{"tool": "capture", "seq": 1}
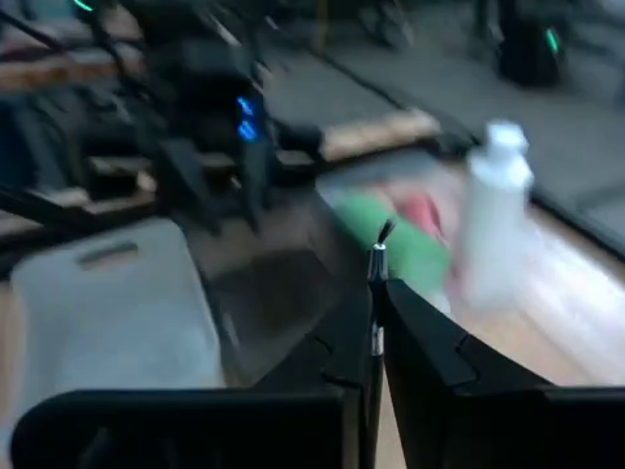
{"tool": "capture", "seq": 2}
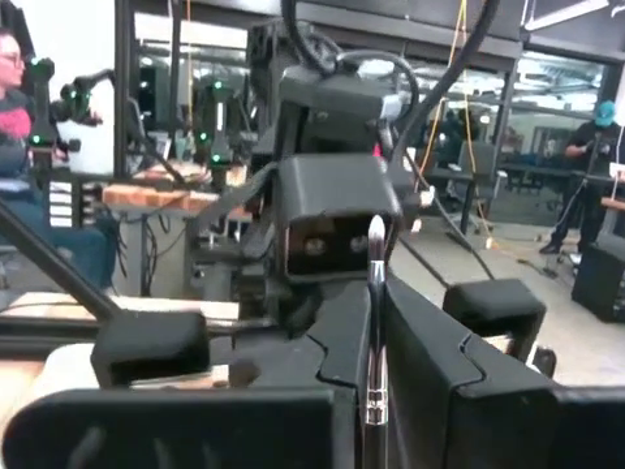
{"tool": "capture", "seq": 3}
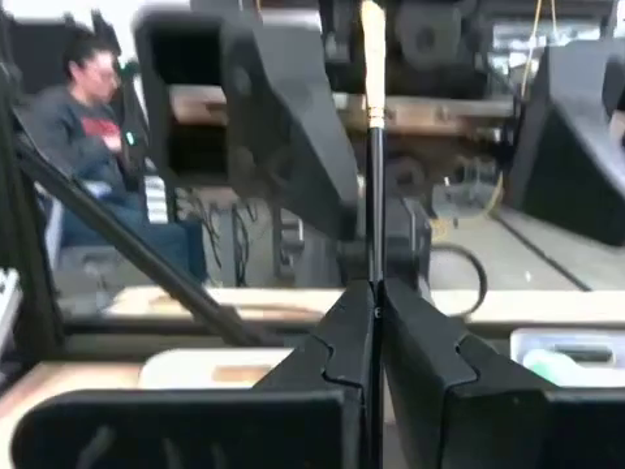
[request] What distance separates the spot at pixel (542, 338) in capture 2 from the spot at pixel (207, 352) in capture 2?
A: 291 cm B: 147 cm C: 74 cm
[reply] A
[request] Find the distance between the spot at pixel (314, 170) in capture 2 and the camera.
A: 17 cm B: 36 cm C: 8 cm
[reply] A
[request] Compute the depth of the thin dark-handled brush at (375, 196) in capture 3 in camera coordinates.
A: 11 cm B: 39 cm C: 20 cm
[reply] A
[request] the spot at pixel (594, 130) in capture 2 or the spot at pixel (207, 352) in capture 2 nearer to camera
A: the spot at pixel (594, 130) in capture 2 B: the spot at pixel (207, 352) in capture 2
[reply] B
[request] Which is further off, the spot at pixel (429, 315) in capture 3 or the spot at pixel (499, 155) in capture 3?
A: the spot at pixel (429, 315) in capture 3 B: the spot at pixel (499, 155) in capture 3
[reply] B
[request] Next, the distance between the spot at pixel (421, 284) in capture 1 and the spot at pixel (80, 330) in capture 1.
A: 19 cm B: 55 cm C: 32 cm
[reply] C
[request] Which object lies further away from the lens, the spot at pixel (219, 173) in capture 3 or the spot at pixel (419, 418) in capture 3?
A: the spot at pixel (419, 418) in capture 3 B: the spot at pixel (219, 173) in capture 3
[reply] B
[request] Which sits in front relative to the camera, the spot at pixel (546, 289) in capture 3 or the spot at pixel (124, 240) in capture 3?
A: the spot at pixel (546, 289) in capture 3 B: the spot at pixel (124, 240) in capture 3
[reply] B
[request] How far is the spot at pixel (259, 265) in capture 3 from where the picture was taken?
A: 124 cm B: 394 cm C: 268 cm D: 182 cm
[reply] C
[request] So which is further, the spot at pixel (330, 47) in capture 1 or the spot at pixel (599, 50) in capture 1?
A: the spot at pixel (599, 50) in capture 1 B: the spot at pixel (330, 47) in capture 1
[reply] B
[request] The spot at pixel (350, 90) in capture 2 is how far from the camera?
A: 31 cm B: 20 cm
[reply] B
